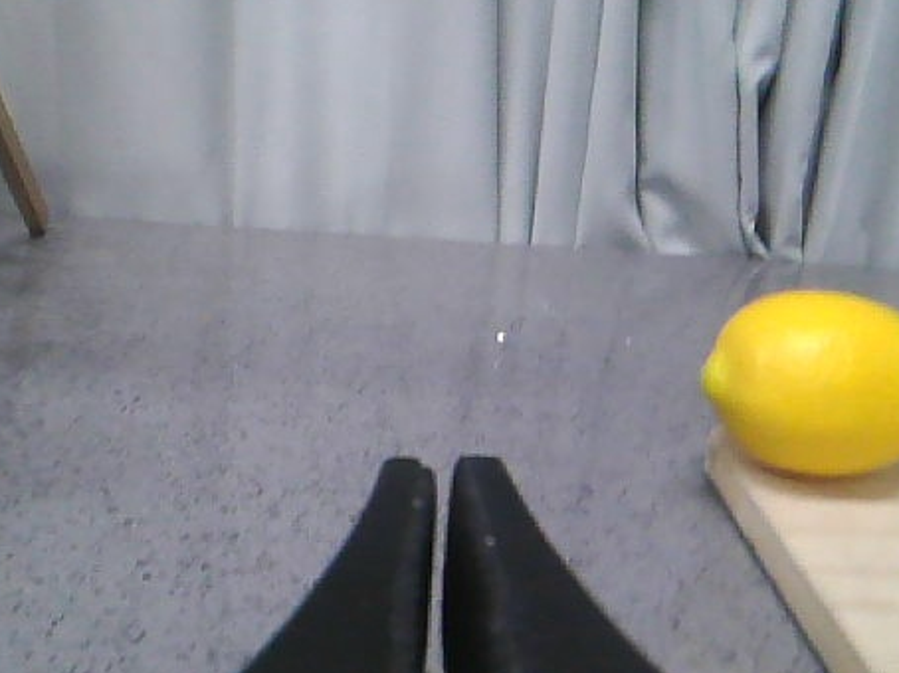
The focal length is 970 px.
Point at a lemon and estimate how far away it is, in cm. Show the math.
Location: (824, 383)
Edge pixels: (818, 473), (832, 292)
Span in pixels = sqrt((832 - 818)^2 + (473 - 292)^2) = 182 px
Physical span: about 6.5 cm
Depth = focal length * physical span / span in pixels = 970 * 6.5 / 182 = 34.6 cm
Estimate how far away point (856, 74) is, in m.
0.70
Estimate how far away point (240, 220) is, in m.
0.71
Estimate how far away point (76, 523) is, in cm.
32.5
